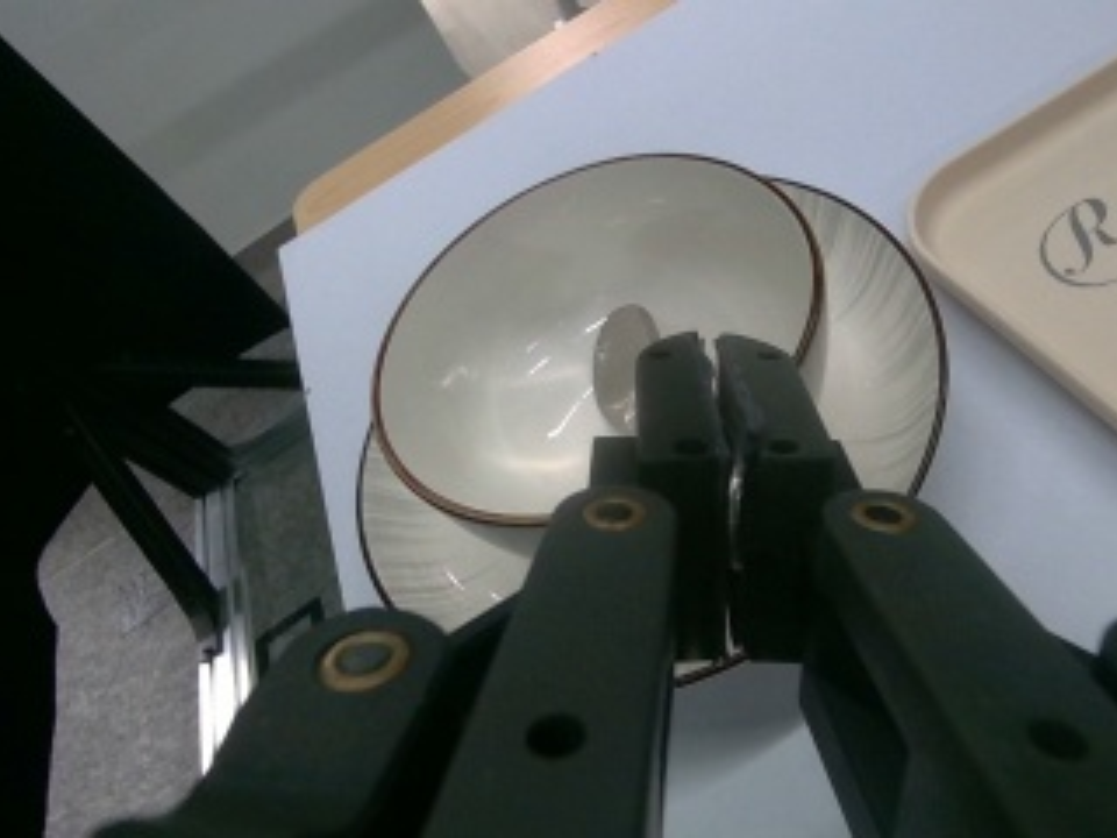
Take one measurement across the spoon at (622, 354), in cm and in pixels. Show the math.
Physical span ≈ 3.5 cm
Endpoints: (606, 418), (636, 303)
Span in pixels = √((636 − 606)² + (418 − 303)²) = 119 px
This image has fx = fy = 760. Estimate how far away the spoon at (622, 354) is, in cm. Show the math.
Distance from the camera = focal length × physical span ÷ span in pixels = 760 × 3.5 ÷ 119 = 22.4 cm
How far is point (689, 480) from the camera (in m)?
0.088
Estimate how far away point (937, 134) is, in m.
0.288
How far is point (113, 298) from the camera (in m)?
1.124
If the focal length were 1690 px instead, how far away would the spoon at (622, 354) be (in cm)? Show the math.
Distance from the camera = focal length × physical span ÷ span in pixels = 1690 × 3.5 ÷ 119 = 49.7 cm
